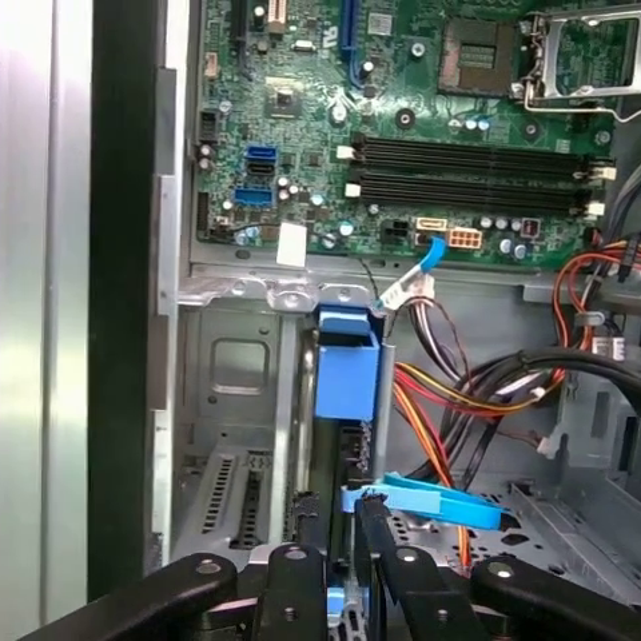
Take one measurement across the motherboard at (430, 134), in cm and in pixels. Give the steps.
True size ≈ 24.8 cm
Endpoints: (196, 134), (612, 134)
Size in the image = 612 - 196 = 416 px
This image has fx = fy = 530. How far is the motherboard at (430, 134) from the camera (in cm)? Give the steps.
Distance = focal length · true size / size in the image = 530 · 24.8 / 416 = 31.6 cm
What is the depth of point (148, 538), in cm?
18.2
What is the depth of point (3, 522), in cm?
36.2
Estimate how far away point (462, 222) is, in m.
0.32
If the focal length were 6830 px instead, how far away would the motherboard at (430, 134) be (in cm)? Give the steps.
Distance = focal length · true size / size in the image = 6830 · 24.8 / 416 = 407.2 cm
